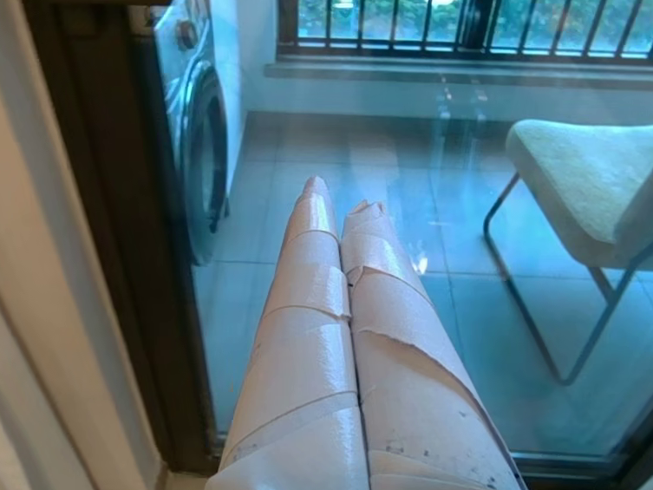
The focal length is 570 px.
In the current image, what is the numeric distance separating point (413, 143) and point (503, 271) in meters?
0.29

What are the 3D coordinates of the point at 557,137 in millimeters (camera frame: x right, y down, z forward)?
(304, -142, 774)

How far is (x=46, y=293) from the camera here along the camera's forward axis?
782mm

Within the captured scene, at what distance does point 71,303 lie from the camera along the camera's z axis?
80.0 cm

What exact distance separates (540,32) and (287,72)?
1.000 ft

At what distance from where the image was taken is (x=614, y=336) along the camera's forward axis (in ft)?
3.42

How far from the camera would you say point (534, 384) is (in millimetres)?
1156

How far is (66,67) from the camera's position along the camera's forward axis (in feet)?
2.13

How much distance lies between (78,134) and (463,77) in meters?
0.49

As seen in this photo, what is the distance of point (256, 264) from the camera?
0.96 metres

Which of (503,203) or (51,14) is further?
(503,203)

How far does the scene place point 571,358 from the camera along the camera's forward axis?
3.584 feet

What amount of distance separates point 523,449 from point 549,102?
89.4cm

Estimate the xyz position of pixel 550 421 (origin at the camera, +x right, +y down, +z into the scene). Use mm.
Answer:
(486, 386, 1243)

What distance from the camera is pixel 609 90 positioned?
2.383ft

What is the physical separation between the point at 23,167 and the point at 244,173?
0.30m

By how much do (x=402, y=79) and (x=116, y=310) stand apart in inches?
22.97

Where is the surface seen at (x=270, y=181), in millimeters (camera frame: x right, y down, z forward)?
(-86, -93, 840)

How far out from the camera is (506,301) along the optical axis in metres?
0.99

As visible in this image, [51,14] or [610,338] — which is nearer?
[51,14]

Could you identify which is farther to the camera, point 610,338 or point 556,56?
point 610,338
